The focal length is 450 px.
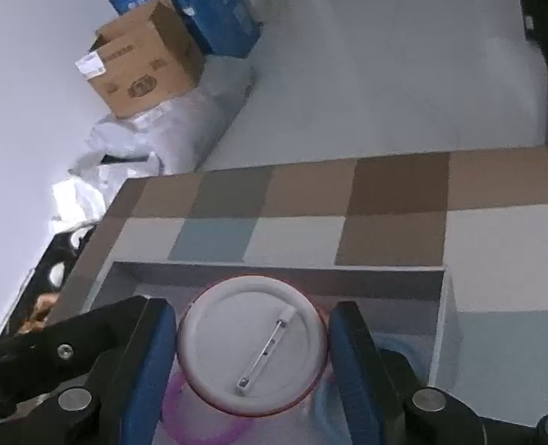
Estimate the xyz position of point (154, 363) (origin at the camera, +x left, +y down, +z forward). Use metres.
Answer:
(0.026, 0.031, 0.094)

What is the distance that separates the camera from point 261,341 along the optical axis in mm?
123

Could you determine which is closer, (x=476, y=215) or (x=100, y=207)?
(x=476, y=215)

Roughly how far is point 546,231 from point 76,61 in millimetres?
1240

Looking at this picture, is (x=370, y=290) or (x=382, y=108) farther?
(x=382, y=108)

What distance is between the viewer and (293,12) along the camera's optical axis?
4.777ft

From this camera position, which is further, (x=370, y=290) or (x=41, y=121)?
(x=41, y=121)

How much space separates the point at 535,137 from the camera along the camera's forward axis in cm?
74.2

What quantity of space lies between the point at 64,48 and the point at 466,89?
1.033 metres

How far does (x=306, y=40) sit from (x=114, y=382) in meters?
1.356

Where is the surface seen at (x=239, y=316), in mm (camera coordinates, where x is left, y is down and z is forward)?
(10, 27, 126)

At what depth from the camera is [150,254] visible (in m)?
0.333

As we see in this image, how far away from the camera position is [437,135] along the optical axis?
33.86 inches

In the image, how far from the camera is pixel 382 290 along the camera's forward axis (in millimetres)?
182

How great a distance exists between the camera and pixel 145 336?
99mm

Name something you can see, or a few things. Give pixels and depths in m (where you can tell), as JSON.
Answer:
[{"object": "tray", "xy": [133, 273], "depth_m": 0.251}, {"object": "blue bangle", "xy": [322, 415]}]

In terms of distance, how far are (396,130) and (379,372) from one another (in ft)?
2.939

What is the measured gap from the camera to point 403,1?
1.221 m
